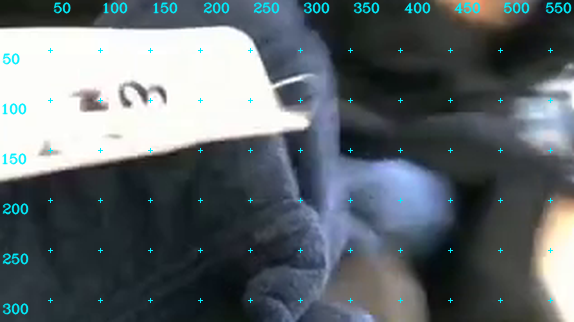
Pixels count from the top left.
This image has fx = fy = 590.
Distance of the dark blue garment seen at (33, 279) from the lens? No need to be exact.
roughly 12 centimeters
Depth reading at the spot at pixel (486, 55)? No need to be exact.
roughly 43 centimeters
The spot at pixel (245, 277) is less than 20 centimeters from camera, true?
yep
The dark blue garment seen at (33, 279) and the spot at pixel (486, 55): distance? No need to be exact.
roughly 38 centimeters
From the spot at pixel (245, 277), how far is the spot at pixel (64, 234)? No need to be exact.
roughly 4 centimeters
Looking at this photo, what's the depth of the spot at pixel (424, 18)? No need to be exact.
roughly 38 centimeters
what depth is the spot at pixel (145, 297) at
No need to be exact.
roughly 11 centimeters
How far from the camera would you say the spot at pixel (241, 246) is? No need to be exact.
roughly 10 centimeters
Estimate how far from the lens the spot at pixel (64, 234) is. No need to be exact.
roughly 12 centimeters
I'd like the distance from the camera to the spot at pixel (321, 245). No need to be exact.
roughly 10 centimeters
